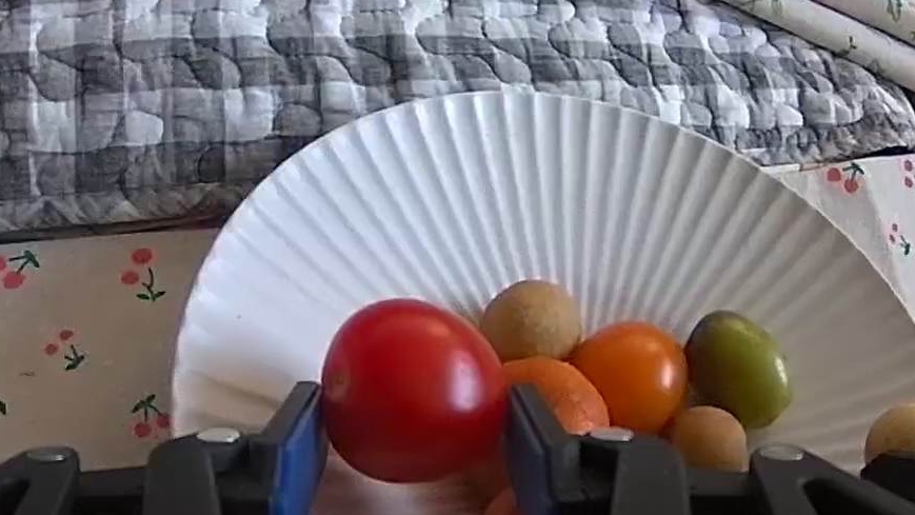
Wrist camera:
Operator: If we keep only the pixel columns to the right of the small tan fruit near (910, 428)'s center, is the red tomato near (413, 384)'s center kept?
Robot: No
Operator: If the image is given a quarter turn clockwise, would the small tan fruit near (910, 428) end up above or below the red tomato near (413, 384)?
Robot: Below
